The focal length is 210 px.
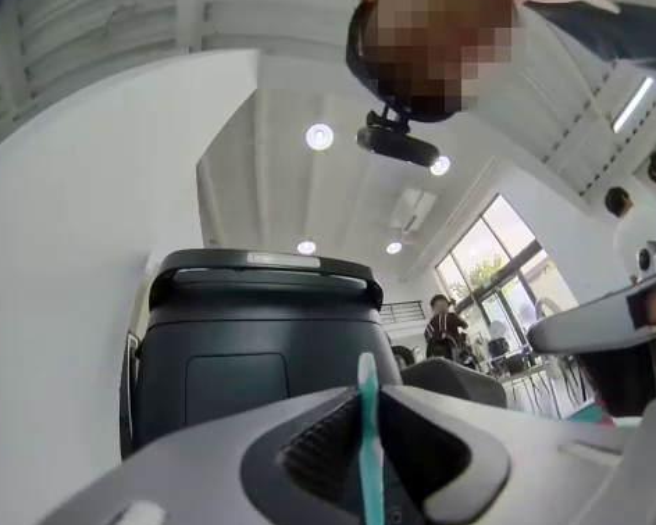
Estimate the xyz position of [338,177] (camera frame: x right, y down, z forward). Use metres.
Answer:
(0.238, -2.251, 5.395)

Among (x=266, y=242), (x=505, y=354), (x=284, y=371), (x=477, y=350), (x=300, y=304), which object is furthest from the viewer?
(x=266, y=242)

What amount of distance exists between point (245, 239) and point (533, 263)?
801.1cm

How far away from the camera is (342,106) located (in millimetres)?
4103

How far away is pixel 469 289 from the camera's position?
17.207ft

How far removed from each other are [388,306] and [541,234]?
467.1 cm

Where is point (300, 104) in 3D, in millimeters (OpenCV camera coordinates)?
(-674, -3456, 4145)

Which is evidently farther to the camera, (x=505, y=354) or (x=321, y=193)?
(x=321, y=193)

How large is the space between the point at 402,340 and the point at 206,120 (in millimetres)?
6532

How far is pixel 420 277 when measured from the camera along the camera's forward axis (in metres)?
7.001

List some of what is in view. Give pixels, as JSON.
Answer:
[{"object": "teal toothbrush", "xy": [369, 447]}]

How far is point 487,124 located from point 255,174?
5.181m

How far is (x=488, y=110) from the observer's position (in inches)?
55.41

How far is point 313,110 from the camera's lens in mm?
4243

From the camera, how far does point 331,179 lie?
5.450m

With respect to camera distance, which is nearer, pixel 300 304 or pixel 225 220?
pixel 300 304

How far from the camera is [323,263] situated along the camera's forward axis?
393 millimetres

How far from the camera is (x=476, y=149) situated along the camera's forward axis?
417.3cm
